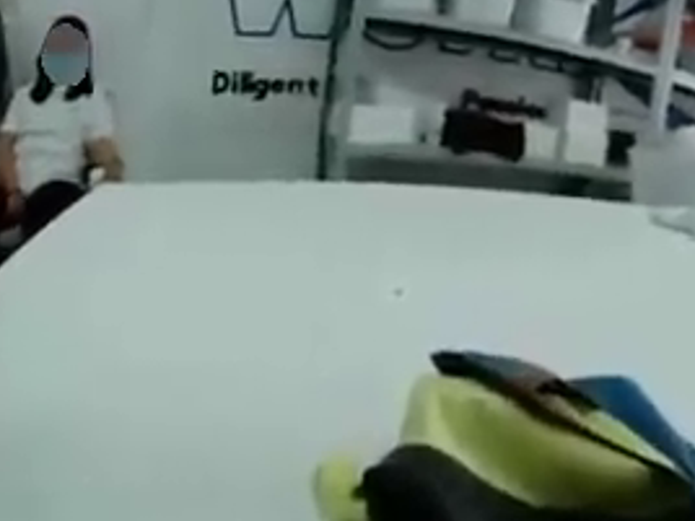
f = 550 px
Comparing the seated person at column 53, row 128 and the white counter at column 156, row 374, the smaller distance from the camera belongs to the white counter.
The estimated distance from the surface at column 675, row 465 to the surface at column 424, row 123 is 2.113 m.
A string stretched from the seated person at column 53, row 128 to the surface at column 81, row 187 would measure 0.285 m.
Taking depth into account, the white counter at column 156, row 374 and the surface at column 89, row 265 are 0.280 m apart.
Seen from the camera, the surface at column 193, row 519 lies at a depth of 0.260 m.
In this image, the depth of the surface at column 341, row 301 is roughly 0.541 m.
